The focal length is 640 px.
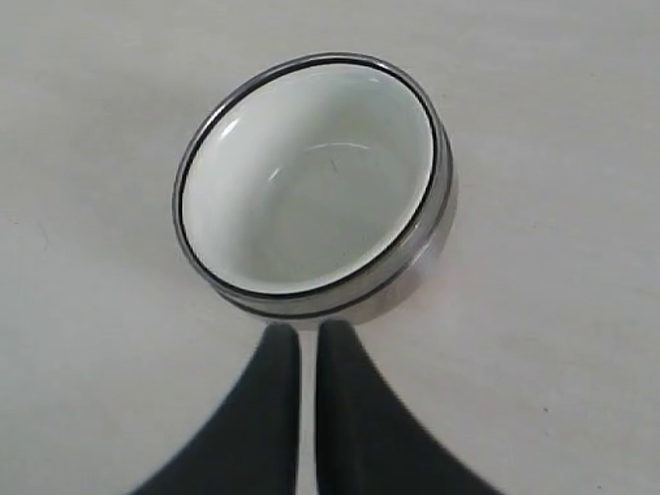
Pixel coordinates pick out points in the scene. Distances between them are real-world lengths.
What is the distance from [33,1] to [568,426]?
0.61 m

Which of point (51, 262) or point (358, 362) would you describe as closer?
point (358, 362)

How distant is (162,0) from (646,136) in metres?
0.41

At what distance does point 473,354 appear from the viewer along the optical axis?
0.32m

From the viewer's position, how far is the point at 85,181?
47.0 cm

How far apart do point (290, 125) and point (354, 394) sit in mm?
268

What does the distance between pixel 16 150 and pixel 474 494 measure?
0.53m

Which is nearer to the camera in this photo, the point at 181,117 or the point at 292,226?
the point at 292,226

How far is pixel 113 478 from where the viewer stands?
1.169 ft

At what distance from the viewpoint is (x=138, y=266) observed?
416mm

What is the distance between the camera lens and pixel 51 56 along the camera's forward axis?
56.2 centimetres

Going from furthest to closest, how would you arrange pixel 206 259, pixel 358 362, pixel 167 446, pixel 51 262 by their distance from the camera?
pixel 51 262, pixel 167 446, pixel 206 259, pixel 358 362

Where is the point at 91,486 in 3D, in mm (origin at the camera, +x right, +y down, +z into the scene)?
(-130, 129, 359)

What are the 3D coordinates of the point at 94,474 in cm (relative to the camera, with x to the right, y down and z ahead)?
(-12.9, 12.4, 36.1)

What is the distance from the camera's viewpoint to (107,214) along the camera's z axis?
1.466 ft

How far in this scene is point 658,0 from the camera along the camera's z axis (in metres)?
0.38

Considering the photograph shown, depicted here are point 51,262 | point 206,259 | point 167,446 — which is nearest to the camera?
point 206,259

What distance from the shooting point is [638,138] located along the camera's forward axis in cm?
34.1

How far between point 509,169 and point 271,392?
29.4cm

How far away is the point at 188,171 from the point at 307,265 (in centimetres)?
8.4

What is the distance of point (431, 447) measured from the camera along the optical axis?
0.263ft

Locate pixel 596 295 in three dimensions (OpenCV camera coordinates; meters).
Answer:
(0.126, 0.022, 0.313)

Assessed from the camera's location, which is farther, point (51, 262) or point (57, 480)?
point (51, 262)
